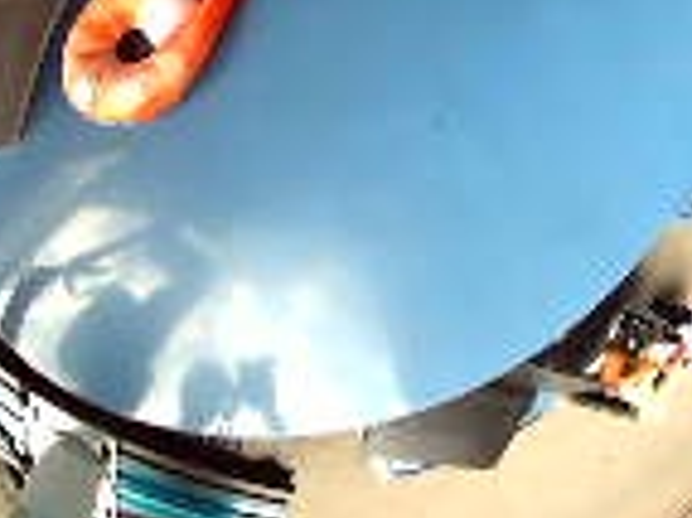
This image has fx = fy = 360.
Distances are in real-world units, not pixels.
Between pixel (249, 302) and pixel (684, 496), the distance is 397 centimetres.
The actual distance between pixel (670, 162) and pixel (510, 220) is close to 23 centimetres.
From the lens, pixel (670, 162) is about 30 centimetres away.
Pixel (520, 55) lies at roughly 26 centimetres from the camera.
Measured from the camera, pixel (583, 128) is 28 centimetres away.
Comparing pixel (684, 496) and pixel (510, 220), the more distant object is pixel (684, 496).
